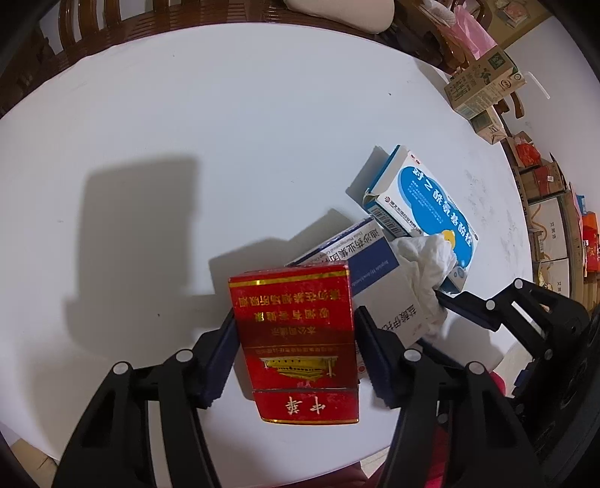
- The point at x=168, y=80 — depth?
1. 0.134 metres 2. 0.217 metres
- 1
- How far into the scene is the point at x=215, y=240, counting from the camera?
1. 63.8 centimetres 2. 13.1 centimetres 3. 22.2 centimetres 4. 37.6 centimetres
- 2
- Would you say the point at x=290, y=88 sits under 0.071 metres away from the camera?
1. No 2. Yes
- 1
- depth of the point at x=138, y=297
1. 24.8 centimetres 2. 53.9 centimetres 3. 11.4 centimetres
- 3
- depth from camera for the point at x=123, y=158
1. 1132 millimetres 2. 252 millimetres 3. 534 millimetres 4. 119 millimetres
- 4
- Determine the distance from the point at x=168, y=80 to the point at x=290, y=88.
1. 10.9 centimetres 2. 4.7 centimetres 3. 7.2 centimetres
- 1
